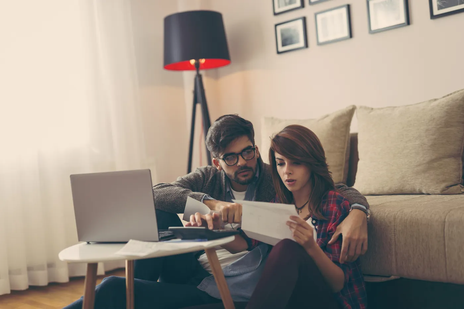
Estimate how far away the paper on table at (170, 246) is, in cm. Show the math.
Opposite edges: (123, 246), (226, 243)
True span ≈ 25.7 cm
Span in the image = √((226 - 123)² + (246 - 243)²) = 103 px
Focal length ≈ 460 px
Depth = focal length × true span / span in the image = 460 × 25.7 / 103 = 114.8 cm
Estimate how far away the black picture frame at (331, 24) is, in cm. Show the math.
Opposite edges: (315, 28), (350, 20)
True span ≈ 20.2 cm
Span in the image = √((350 - 315)² + (28 - 20)²) = 36 px
Depth = focal length × true span / span in the image = 460 × 20.2 / 36 = 258.1 cm
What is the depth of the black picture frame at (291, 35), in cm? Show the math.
Opposite edges: (289, 20), (292, 50)
True span ≈ 18.7 cm
Span in the image = √((292 - 289)² + (50 - 20)²) = 30 px
Depth = focal length × true span / span in the image = 460 × 18.7 / 30 = 286.7 cm
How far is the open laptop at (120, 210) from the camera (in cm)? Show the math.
Opposite edges: (73, 206), (154, 206)
True span ≈ 22.5 cm
Span in the image = 154 - 73 = 81 px
Depth = focal length × true span / span in the image = 460 × 22.5 / 81 = 127.8 cm
